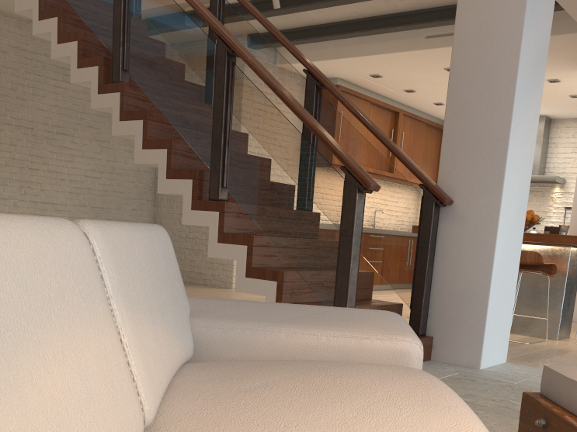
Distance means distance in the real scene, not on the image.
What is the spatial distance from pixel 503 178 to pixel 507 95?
0.48 metres

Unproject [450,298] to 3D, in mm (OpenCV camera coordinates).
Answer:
(1049, 523, 4349)

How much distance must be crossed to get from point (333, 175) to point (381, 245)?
0.98 metres

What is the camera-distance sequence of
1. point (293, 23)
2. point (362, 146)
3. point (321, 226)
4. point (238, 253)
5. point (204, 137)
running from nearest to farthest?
point (321, 226), point (238, 253), point (204, 137), point (362, 146), point (293, 23)

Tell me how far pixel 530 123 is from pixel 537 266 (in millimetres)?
1885

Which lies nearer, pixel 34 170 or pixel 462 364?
pixel 462 364

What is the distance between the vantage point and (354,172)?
3.69m

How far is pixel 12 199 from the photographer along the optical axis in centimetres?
801

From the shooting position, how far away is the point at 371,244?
4.69 m

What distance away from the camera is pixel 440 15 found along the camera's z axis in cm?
720

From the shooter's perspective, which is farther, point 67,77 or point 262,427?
point 67,77

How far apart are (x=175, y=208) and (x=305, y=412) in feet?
27.0

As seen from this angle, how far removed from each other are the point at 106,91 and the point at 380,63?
4.32 metres

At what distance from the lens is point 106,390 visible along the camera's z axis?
3.14ft

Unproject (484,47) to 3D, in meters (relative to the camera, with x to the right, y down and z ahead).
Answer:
(1.18, -0.99, 4.37)

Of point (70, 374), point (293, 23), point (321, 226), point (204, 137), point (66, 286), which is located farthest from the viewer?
point (293, 23)

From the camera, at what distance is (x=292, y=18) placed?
7942 mm

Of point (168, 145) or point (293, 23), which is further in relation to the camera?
point (293, 23)

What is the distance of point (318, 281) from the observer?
3.84 meters

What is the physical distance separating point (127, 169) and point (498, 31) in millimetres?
5995

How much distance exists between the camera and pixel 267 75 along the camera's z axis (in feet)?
13.6

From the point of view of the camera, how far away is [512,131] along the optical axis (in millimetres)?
4236

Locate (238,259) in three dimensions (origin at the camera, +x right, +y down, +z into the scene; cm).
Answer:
(-31, 26, 417)
